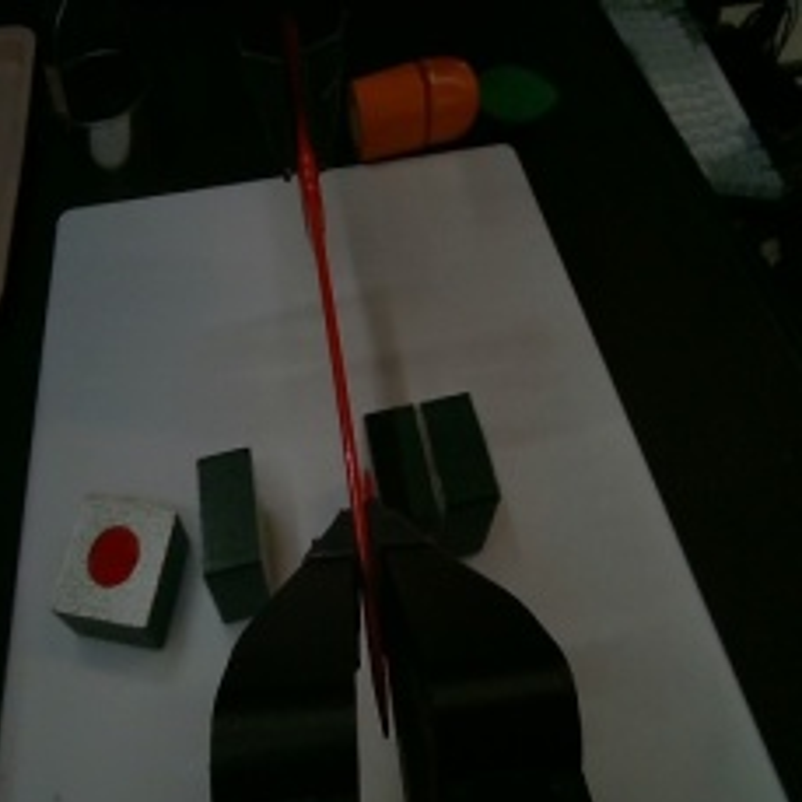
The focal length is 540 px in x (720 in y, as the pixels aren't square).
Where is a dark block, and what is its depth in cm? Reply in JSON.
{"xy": [229, 527], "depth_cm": 18.6}
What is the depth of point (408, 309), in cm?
27.7
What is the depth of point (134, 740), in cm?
18.8
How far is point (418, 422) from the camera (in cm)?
20.3
